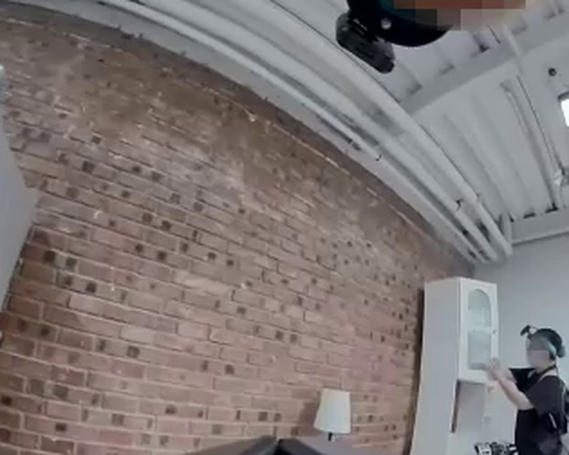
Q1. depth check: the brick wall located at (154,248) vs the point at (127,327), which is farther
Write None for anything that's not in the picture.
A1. The brick wall located at (154,248)

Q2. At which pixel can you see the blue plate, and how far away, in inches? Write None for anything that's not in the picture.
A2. None

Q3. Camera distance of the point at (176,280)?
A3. 37.3 inches

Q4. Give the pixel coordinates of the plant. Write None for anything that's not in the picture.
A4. None

